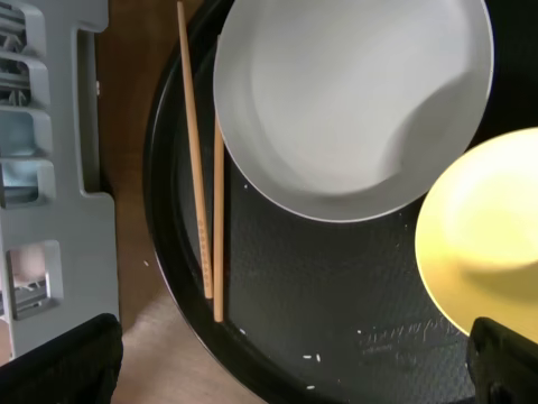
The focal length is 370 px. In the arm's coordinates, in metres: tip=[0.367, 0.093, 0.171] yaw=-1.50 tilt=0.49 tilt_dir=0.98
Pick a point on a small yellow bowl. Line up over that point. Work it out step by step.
Small yellow bowl: at (536, 228)
Where the gripper would land: (392, 220)
Offset right in the picture: about 0.085 m
Offset up in the picture: about 0.003 m
Picture right, in the arm's axes = (cos(yaw), sin(yaw)) = (cos(-1.50), sin(-1.50)) = (0.071, -0.997)
Picture up, in the arm's axes = (-sin(yaw), cos(yaw)) = (0.997, 0.071)
Move = offset right * picture right + offset up * picture up = 0.085 * (0.071, -0.997) + 0.003 * (0.997, 0.071) = (0.009, -0.085) m
New position = tip + move = (0.367, 0.093) + (0.009, -0.085) = (0.376, 0.008) m
Distance to move = sqrt(0.009^2 + (-0.085)^2) = 0.085 m
Lined up before the move (within 0.02 m)? 0.085 >= 0.02, so no
